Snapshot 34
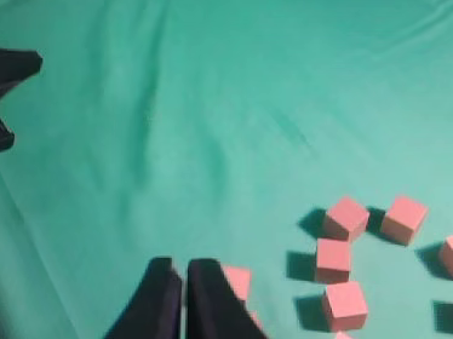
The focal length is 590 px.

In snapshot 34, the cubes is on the right.
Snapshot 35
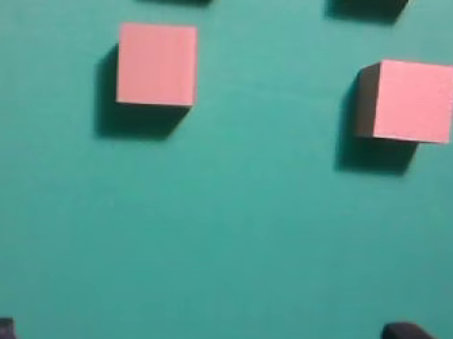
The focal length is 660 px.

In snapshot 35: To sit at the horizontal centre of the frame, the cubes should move right.
